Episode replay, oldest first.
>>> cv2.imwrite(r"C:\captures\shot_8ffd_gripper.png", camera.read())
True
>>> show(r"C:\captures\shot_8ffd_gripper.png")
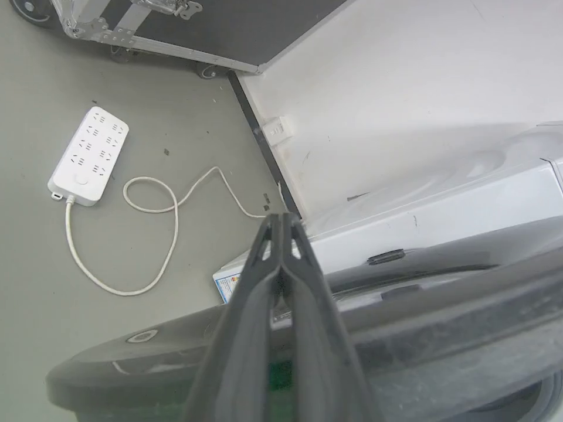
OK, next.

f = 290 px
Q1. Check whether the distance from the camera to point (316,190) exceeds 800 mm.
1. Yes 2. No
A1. 1.

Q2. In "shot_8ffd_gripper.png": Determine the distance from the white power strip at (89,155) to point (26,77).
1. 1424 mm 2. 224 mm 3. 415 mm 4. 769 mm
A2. 2.

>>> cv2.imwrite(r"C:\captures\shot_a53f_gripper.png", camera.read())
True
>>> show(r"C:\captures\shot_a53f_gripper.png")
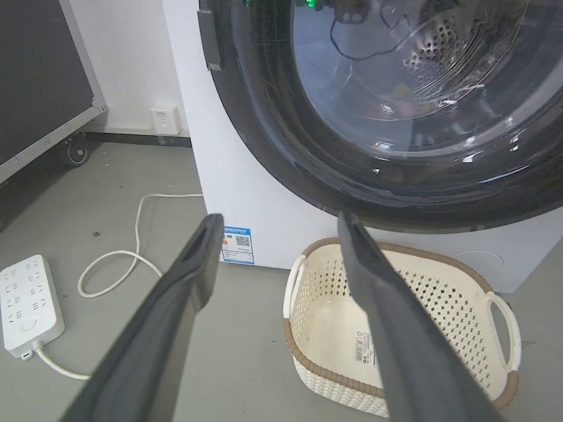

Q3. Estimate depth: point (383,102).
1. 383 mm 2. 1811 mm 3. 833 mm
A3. 1.

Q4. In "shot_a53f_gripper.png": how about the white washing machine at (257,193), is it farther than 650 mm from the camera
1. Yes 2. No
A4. 2.

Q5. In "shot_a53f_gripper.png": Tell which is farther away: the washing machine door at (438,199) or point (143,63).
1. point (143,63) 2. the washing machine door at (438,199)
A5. 1.

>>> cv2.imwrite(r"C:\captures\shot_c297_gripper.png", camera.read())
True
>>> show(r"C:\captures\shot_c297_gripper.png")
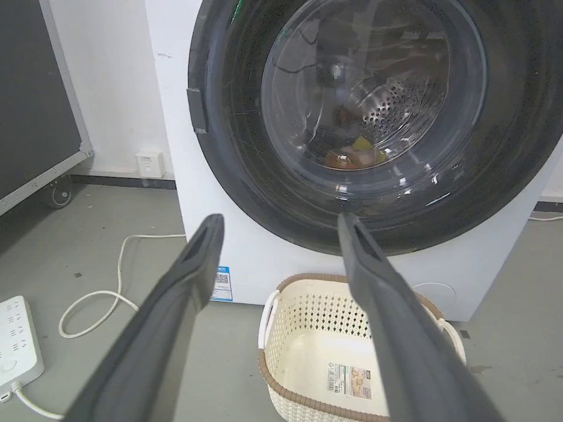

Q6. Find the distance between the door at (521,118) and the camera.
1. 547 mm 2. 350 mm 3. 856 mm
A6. 2.

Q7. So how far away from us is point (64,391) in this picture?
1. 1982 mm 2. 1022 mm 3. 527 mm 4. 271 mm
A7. 3.

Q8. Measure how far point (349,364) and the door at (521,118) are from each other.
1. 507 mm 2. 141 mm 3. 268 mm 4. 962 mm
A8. 1.

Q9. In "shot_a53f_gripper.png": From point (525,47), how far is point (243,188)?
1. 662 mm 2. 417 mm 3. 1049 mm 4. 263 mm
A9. 2.

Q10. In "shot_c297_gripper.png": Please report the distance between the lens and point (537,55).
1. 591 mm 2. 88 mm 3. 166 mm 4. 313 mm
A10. 4.

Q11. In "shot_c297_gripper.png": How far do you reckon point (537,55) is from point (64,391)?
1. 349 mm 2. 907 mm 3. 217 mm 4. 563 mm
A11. 2.

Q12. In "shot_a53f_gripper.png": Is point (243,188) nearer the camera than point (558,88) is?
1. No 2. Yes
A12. 1.

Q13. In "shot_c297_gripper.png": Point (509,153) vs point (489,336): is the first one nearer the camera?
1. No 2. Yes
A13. 2.

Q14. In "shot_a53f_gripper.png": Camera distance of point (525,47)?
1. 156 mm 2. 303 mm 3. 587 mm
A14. 2.

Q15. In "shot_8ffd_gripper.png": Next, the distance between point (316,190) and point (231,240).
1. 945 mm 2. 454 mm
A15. 2.

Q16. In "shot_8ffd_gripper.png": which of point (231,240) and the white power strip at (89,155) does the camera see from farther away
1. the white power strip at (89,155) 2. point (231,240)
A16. 2.

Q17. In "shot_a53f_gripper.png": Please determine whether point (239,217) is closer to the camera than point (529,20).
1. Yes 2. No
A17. 2.

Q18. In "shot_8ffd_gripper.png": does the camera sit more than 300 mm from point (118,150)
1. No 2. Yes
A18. 2.

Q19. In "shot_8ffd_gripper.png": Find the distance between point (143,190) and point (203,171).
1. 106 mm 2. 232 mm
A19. 2.

